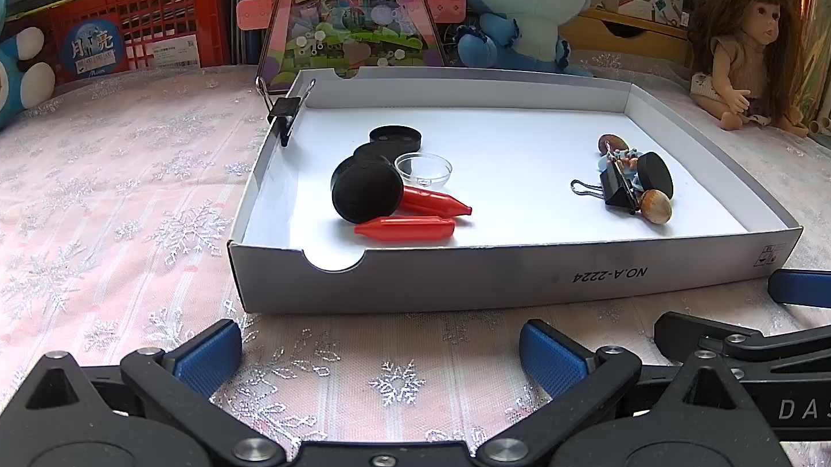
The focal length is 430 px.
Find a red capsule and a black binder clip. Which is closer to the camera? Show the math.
Red capsule: pixel (390, 227), depth ≈ 19.3 cm
Black binder clip: pixel (282, 110), depth ≈ 24.2 cm
Depths: 19.3 < 24.2
Closer to the camera: red capsule
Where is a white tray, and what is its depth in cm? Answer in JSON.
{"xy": [515, 134], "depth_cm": 29.5}
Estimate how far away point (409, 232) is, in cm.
19.4
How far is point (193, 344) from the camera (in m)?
0.109
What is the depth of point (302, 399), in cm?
13.2
